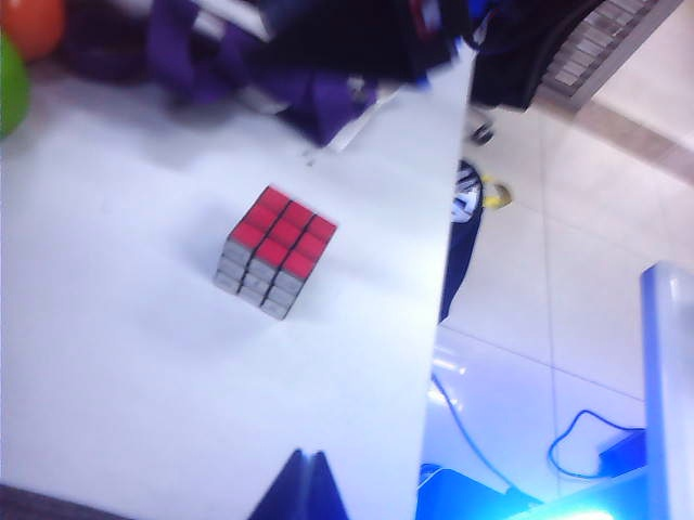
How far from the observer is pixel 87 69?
15.62 inches

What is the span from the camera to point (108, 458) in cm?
27.8

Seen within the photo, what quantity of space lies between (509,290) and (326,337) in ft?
4.124

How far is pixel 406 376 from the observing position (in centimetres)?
37.3

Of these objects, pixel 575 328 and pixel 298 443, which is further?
pixel 575 328

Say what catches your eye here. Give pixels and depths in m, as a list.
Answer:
- cube [275, 251]: 0.319 m

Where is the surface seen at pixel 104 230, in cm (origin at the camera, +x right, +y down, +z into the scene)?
(-17.7, -2.2, 34.8)

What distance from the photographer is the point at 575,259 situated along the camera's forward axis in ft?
5.631

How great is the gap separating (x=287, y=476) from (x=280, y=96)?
0.399 meters

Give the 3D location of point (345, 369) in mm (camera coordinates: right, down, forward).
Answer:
(-8, 79, 358)

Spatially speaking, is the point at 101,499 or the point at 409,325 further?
the point at 409,325

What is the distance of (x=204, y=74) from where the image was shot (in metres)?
0.404

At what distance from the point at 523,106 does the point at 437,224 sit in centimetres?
106.2

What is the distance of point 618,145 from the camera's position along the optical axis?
88.53 inches

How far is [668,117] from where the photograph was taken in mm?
2599

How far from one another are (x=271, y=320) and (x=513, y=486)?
3.454ft

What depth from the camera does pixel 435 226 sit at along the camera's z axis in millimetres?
468

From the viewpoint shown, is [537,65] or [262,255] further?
[537,65]
